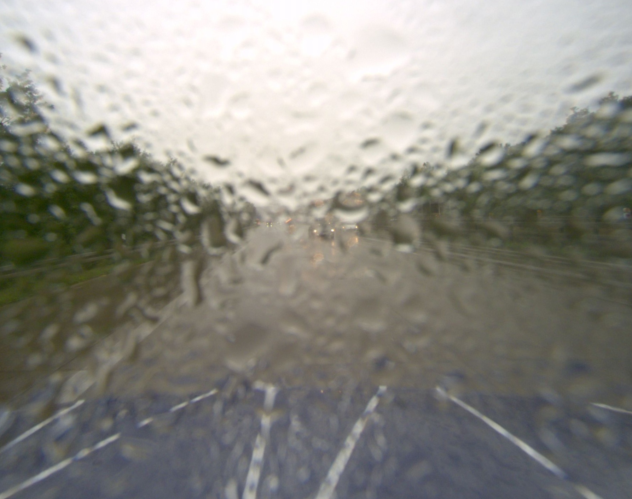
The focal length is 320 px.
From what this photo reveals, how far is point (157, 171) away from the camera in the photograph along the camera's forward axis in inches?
1124

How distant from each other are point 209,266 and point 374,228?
2642cm

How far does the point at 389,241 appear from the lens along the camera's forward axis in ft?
68.6

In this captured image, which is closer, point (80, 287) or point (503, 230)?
point (80, 287)

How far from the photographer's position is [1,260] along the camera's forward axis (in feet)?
36.0

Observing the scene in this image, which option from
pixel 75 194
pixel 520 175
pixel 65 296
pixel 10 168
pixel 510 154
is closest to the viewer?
pixel 65 296

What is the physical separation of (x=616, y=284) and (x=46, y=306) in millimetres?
12396

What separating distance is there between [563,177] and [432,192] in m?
30.6

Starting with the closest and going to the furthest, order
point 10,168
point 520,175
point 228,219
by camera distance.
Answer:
point 10,168
point 520,175
point 228,219

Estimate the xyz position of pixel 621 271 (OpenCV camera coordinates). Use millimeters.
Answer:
(7753, 500, 9539)

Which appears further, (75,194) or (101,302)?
(75,194)

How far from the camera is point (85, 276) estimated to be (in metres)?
9.67

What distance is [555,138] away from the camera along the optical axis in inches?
1890

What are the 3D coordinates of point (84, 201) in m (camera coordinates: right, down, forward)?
(-13.83, -2.80, 17.31)

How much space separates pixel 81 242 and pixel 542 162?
5734 cm

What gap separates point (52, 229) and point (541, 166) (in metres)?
61.9

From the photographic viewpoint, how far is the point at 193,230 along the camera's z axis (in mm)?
39474

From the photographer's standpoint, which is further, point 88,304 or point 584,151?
point 584,151

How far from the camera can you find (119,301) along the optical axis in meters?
6.78

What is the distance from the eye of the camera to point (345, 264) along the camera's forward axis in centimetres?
1171

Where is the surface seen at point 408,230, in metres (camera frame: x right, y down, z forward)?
(7.54, -1.70, 28.53)

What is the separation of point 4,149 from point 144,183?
42.2ft

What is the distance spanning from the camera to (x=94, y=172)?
1775 cm
